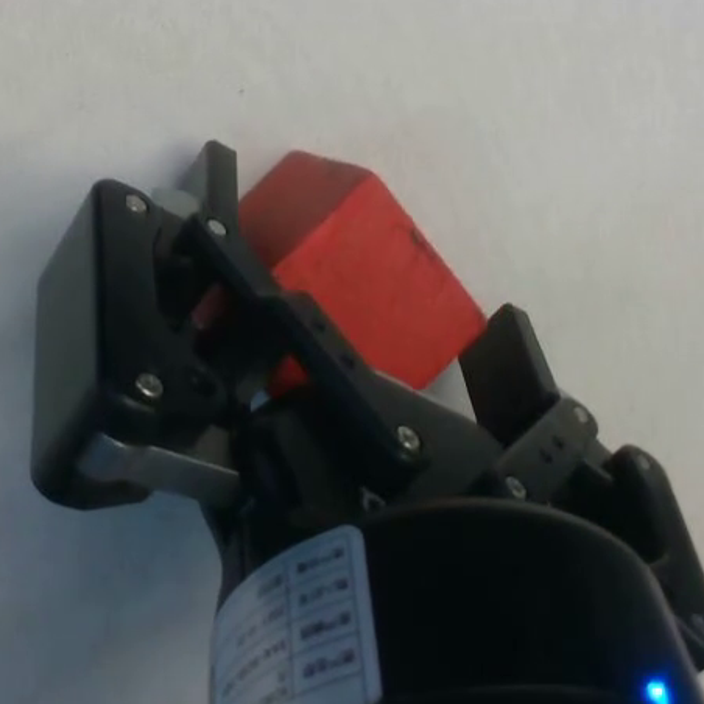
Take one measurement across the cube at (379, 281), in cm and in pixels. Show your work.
Physical size ≈ 6.5 cm
Opposite edges: (269, 170), (455, 357)
Apparent size = √((455 - 269)² + (357 - 170)²) = 264 px
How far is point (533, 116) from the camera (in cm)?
25.9
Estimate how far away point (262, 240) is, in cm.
21.6
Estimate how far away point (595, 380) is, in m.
0.295
